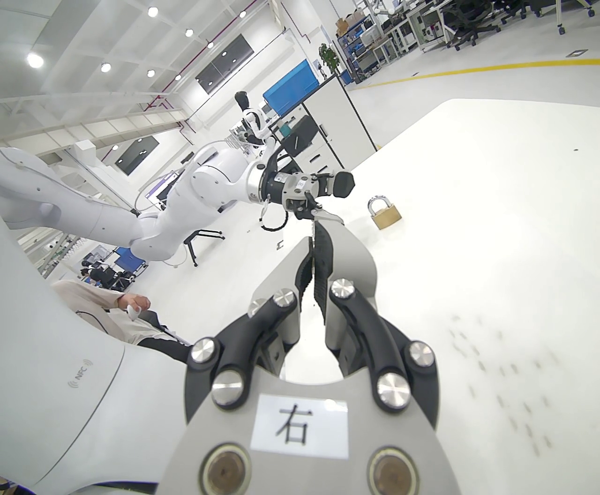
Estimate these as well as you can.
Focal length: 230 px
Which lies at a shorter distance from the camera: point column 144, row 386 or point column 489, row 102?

Point column 144, row 386

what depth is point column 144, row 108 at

About 5.425 m

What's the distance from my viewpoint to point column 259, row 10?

About 5.088 m

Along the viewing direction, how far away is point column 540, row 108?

About 0.345 m

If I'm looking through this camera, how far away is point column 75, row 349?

About 0.277 m

